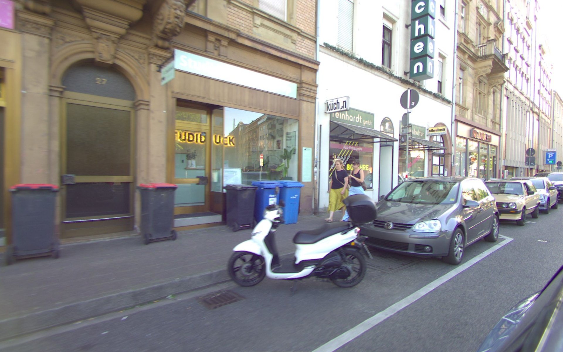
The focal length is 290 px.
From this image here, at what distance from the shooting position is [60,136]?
5.14 meters

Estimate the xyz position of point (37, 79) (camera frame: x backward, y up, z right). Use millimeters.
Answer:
(-4708, 1451, -3879)

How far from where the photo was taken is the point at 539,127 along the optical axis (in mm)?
34599

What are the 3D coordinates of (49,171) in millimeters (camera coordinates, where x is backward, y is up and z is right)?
(-4836, 13, -3797)

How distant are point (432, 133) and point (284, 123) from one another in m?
9.01

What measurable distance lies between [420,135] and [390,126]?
2462 mm

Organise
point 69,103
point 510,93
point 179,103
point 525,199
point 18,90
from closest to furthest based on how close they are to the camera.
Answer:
point 18,90 → point 69,103 → point 179,103 → point 525,199 → point 510,93

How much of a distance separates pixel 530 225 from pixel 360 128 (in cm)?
555

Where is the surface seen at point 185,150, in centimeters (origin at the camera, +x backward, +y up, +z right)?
(-822, 60, -259)

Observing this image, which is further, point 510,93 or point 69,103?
point 510,93

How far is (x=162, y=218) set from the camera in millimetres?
5378

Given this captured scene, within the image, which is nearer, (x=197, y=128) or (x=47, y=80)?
(x=47, y=80)

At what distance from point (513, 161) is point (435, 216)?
27555 mm

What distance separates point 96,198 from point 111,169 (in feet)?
1.94

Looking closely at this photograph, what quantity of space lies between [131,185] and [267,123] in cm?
566

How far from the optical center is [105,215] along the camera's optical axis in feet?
18.8

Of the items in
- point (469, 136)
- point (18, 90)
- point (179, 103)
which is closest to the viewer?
point (18, 90)

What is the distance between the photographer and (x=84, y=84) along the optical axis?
5.46m

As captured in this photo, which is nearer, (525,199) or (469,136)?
(525,199)

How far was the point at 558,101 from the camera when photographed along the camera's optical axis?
44.0 metres

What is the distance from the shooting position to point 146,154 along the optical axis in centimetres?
587

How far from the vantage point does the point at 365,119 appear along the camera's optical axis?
35.5ft

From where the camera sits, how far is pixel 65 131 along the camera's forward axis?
17.3ft
